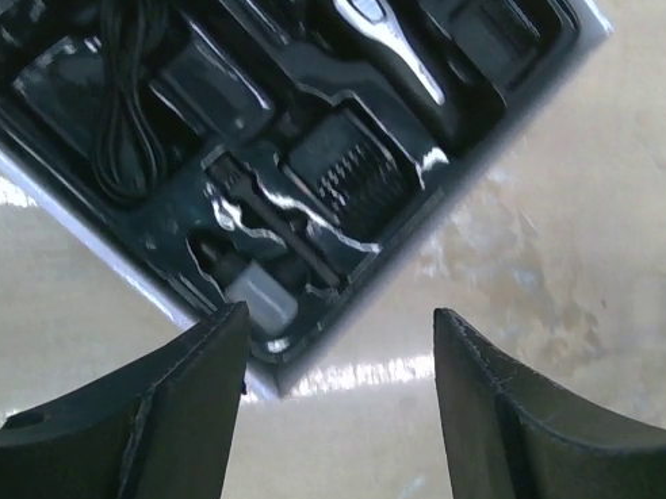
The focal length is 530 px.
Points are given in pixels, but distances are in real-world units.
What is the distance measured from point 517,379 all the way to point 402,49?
0.695 feet

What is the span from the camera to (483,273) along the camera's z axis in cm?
33.4

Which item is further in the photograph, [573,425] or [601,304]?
[601,304]

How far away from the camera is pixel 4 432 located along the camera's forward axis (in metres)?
0.070

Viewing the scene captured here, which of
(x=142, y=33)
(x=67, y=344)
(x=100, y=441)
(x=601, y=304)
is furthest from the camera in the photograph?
(x=601, y=304)

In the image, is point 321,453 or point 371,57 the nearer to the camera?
point 371,57

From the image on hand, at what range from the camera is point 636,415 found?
1.208ft

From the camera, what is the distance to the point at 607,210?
0.357 meters

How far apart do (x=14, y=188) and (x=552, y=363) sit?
0.334 meters

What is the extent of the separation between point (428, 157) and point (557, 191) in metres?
0.130

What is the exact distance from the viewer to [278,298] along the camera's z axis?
250mm

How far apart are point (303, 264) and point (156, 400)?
0.550ft

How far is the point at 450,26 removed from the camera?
271mm

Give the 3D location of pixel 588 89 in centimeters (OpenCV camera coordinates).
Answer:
(17.7, -11.1, 35.0)

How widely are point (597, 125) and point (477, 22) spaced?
0.448 ft

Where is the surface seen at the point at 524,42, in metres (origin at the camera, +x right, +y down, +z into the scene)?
(0.107, -0.116, 0.284)

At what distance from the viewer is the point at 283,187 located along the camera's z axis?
9.88 inches

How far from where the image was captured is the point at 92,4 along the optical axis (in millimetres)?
254

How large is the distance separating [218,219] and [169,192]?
2.4 centimetres

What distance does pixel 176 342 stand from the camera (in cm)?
11.6

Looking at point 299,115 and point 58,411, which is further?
point 299,115

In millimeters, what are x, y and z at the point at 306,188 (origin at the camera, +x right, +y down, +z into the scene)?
(-12, -29, 255)

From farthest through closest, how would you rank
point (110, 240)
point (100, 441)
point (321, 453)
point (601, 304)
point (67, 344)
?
point (601, 304) > point (321, 453) > point (67, 344) > point (110, 240) > point (100, 441)
